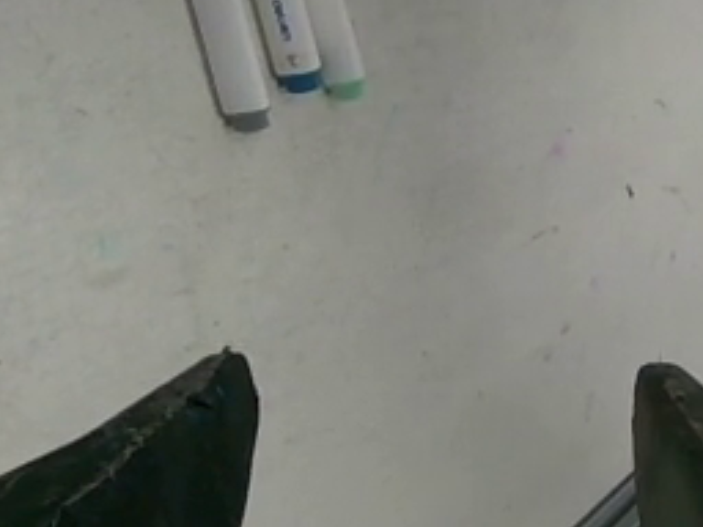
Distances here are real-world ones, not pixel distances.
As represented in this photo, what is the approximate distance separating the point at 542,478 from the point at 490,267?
118 mm

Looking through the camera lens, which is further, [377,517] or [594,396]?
[594,396]

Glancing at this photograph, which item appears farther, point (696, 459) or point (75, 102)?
point (75, 102)

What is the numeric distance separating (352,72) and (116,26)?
0.252ft

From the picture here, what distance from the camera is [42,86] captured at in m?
0.267

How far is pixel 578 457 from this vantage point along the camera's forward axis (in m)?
0.501

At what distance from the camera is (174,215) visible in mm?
303

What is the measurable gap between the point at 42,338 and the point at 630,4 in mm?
298

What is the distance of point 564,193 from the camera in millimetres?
449

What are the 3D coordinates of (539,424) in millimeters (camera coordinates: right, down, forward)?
(83, 71, 469)

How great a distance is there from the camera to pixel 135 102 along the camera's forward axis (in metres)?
0.287

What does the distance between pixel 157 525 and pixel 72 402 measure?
188 mm

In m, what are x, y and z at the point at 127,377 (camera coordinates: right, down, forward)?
(-0.060, 0.031, 0.302)

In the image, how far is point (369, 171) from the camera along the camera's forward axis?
357mm

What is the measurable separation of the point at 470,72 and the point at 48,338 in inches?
7.14

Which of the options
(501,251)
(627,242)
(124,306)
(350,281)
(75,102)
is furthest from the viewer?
(627,242)

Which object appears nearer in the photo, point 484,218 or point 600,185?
point 484,218

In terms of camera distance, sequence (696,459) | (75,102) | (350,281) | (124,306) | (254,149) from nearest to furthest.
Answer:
(696,459)
(75,102)
(124,306)
(254,149)
(350,281)

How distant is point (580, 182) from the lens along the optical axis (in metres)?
0.457

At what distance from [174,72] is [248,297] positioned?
2.84 inches

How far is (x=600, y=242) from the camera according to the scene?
0.479 m

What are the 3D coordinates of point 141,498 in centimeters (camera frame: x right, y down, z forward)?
(-2.0, 2.2, 10.6)

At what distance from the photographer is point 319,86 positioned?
32.0cm
